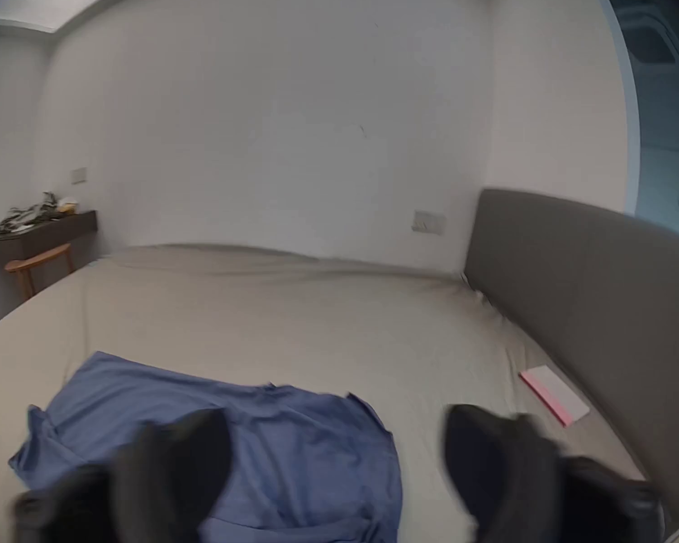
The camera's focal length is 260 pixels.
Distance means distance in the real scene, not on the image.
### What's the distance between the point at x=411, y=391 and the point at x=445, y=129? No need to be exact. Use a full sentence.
Measured point to point, the point at x=411, y=391 and the point at x=445, y=129 are 1227 millimeters apart.

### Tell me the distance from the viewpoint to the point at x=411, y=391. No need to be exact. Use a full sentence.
From the lens, the point at x=411, y=391 is about 487 millimeters away.

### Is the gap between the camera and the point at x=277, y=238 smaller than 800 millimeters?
nope

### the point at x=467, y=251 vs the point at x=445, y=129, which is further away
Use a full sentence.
From the camera's viewpoint, the farther of the point at x=467, y=251 and the point at x=445, y=129 is the point at x=467, y=251.

